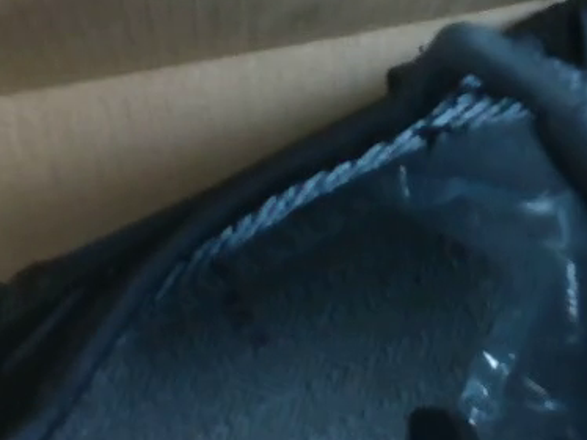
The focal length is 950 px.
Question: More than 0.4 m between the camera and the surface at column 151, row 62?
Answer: No

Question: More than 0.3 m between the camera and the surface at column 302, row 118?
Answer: No

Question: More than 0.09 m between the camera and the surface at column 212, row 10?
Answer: Yes

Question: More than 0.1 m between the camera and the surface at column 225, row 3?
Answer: Yes

